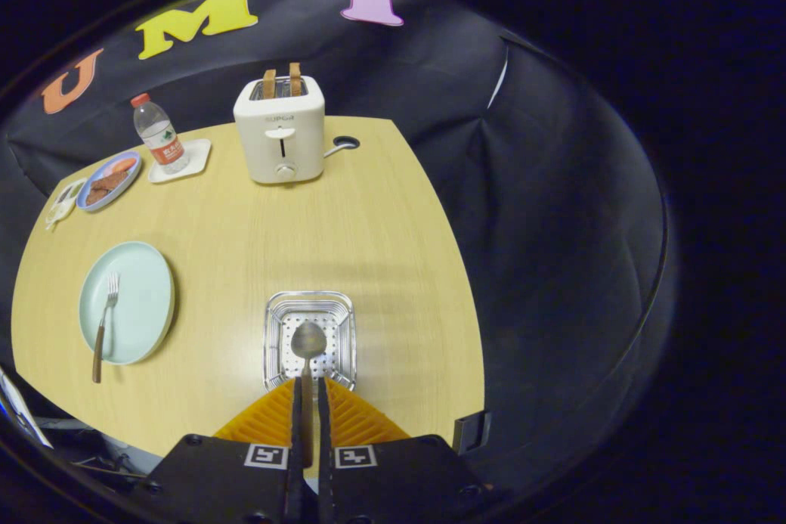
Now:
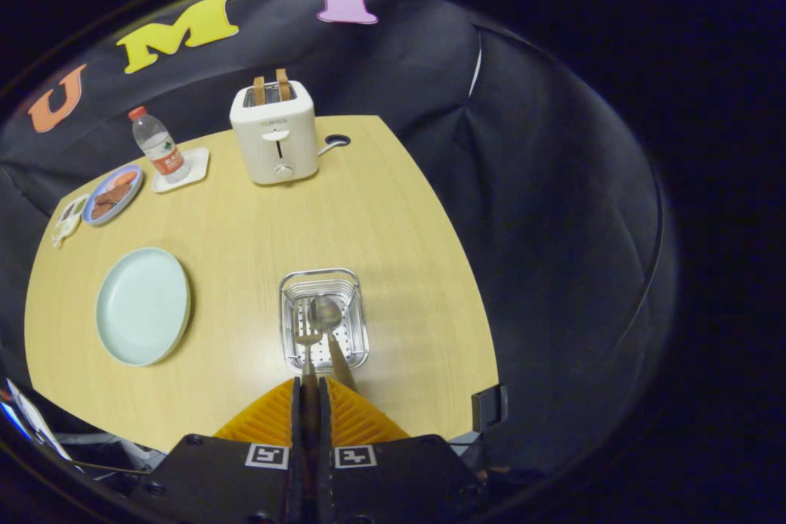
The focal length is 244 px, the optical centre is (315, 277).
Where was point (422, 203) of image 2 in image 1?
[426, 216]
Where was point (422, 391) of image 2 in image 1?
[405, 412]
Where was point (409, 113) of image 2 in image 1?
[423, 119]
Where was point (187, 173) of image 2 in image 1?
[185, 165]
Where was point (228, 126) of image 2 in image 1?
[232, 119]
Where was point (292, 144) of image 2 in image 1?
[296, 143]
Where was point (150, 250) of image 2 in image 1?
[138, 244]
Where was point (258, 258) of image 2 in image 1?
[248, 261]
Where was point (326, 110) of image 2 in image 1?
[337, 109]
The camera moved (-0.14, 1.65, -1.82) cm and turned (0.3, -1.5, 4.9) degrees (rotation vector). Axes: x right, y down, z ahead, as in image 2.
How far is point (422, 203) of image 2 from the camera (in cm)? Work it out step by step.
In image 1: (426, 216)
Lens distortion: too large to triangulate
Depth ≈ 37.6 cm
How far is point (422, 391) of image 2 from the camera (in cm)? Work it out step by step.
In image 1: (405, 412)
Lens distortion: too large to triangulate
Depth ≈ 24.7 cm
